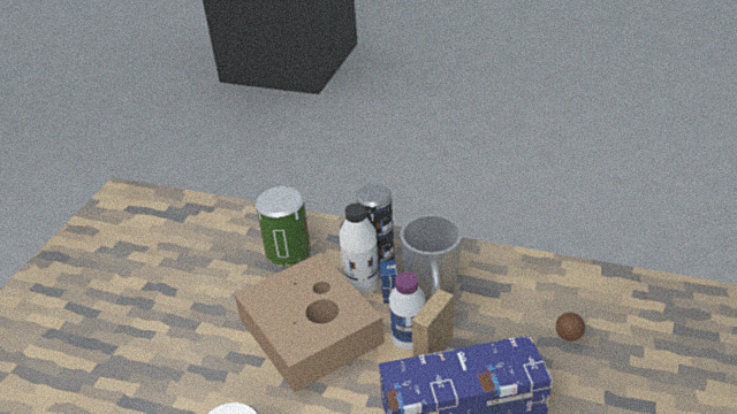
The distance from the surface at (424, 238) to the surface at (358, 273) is 11 cm.
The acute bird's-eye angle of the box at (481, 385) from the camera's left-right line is 11 deg.
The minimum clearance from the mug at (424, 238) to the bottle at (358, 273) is 4 cm.
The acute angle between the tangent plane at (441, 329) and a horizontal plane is 90 deg.
